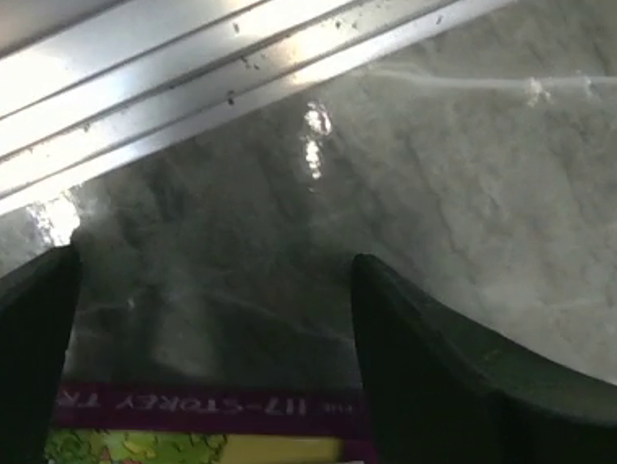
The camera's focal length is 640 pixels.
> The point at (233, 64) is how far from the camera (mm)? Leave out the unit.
150
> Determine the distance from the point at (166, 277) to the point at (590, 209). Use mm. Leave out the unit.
104
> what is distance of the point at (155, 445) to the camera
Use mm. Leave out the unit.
153
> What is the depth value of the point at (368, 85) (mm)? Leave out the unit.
150
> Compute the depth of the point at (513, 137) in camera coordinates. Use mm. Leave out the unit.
156
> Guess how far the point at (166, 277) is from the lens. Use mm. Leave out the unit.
154
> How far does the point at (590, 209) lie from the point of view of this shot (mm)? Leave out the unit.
161
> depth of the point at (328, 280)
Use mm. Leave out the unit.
158
